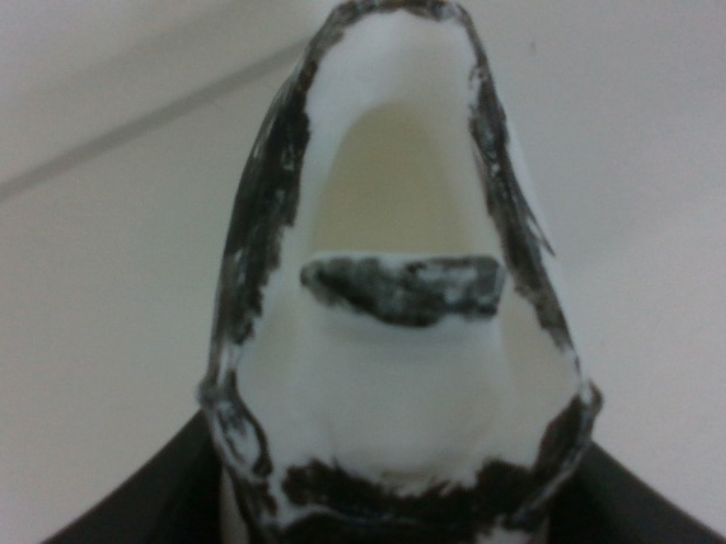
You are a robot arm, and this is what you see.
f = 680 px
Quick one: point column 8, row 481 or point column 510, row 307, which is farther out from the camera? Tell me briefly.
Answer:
point column 8, row 481
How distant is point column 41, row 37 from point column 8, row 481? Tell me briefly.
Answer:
Roughly 11.0 cm in a straight line.
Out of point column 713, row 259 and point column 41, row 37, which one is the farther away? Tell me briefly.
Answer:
Point column 713, row 259 is further.
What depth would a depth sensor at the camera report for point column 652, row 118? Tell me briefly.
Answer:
About 19.3 cm.
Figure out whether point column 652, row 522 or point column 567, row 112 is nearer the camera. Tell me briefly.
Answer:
The nearer one is point column 652, row 522.
